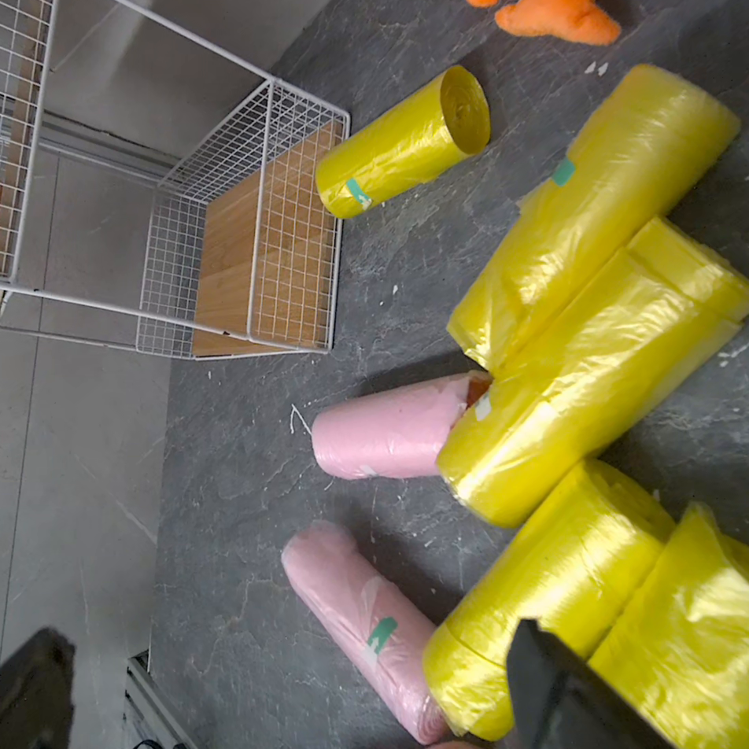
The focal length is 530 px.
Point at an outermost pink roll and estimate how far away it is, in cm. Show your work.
Pixel: (378, 627)
Edge pixels: (346, 655), (410, 603)
Size in pixels = sqrt((410 - 346)**2 + (655 - 603)**2) = 82 px
Physical size ~ 4.9 cm
Distance from the camera = focal length * physical size / size in pixels = 530 * 4.9 / 82 = 31.7 cm
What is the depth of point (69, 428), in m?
0.772
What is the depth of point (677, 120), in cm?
20.6
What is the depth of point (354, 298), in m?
0.434
